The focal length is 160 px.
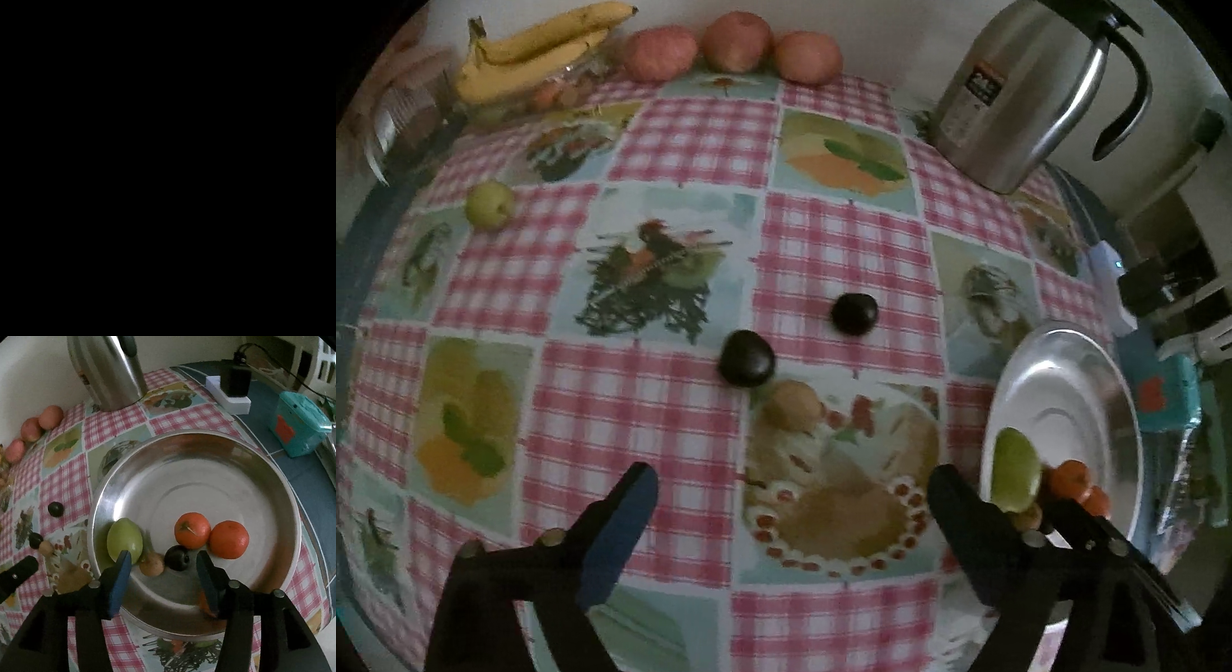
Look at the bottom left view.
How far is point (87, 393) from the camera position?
12.92 inches

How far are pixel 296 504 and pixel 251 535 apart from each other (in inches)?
2.57

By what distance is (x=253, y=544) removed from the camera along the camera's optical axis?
0.156 m

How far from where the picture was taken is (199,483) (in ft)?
0.629

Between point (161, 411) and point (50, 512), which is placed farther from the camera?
point (161, 411)

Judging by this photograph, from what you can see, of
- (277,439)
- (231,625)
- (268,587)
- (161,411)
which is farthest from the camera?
(161,411)

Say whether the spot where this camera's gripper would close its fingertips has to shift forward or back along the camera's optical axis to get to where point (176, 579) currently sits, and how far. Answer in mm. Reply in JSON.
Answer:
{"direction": "forward", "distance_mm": 30}

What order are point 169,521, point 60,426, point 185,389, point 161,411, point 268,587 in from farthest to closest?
point 60,426
point 185,389
point 161,411
point 169,521
point 268,587

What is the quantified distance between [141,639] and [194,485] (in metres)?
0.199

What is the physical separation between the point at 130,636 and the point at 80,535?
0.486 feet

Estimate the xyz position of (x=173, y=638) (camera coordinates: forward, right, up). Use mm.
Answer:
(106, 6, -123)

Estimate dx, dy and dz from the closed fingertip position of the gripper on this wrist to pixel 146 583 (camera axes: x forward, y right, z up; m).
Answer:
(0.031, -0.020, -0.043)

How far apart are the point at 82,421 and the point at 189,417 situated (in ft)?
0.781

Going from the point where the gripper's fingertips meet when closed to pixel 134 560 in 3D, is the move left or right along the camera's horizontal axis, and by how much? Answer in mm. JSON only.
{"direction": "left", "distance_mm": 29}

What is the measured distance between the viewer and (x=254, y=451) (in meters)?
0.161

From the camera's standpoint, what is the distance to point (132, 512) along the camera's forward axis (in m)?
0.190

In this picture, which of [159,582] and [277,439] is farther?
[277,439]

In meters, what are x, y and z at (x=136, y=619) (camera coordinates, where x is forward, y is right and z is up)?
(0.117, -0.029, -0.108)

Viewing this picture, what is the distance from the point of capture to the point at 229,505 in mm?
178

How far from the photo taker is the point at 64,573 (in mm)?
175

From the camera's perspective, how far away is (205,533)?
0.465 ft

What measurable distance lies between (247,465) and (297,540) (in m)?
0.106

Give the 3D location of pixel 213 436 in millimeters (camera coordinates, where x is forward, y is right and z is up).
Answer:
(178, 56, 84)

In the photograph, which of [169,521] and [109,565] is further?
[169,521]

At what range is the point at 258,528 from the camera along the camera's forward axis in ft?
0.526

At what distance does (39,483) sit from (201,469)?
0.309m

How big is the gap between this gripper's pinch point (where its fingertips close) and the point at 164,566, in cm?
4.4
